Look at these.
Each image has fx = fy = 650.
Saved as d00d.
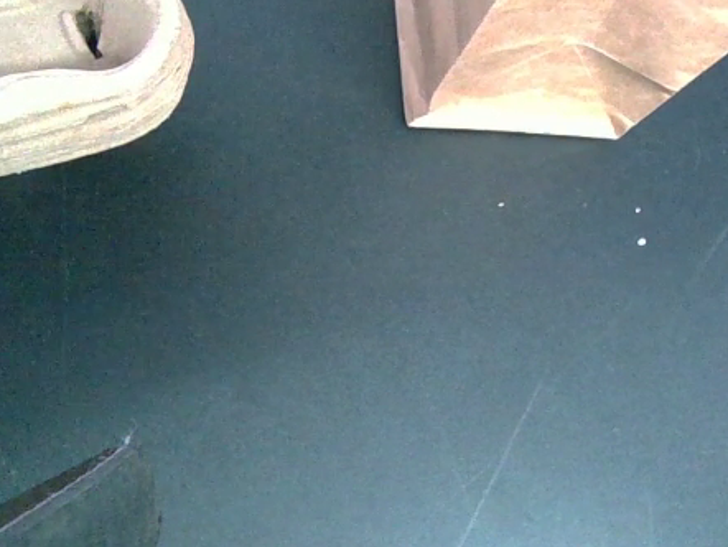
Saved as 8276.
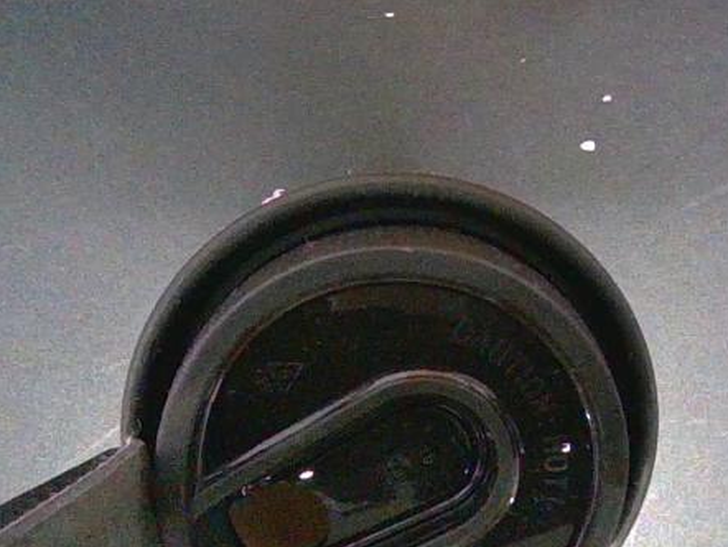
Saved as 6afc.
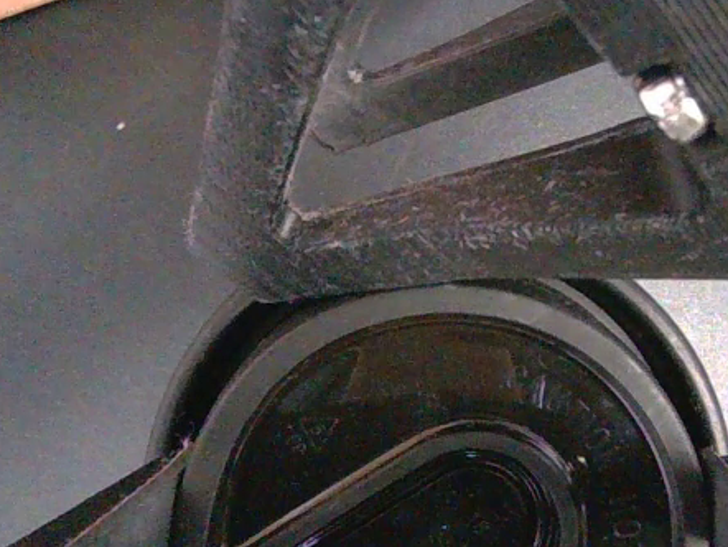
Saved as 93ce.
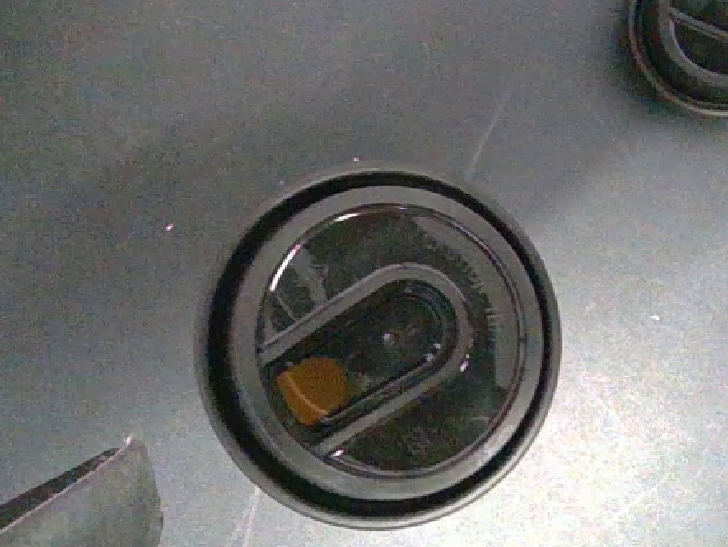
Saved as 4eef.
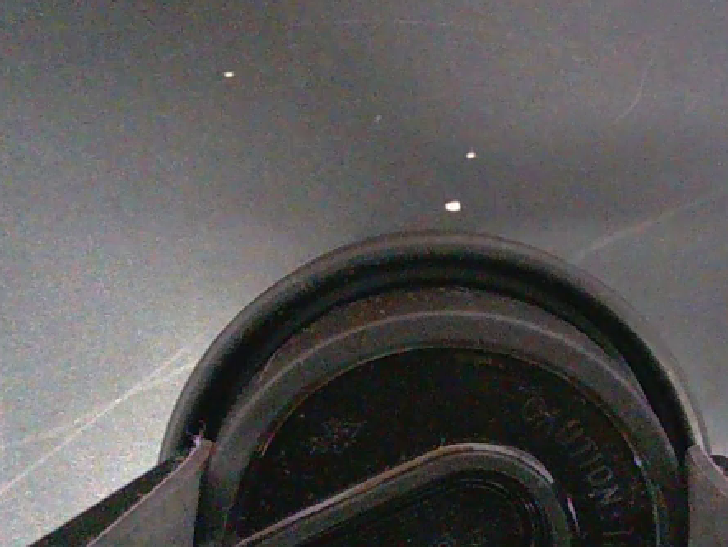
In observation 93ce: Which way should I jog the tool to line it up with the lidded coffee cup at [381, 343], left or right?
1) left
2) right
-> 1
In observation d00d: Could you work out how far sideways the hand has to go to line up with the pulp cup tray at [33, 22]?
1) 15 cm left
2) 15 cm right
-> 1
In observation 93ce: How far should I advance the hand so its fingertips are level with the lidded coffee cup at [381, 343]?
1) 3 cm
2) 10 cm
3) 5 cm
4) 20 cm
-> 3
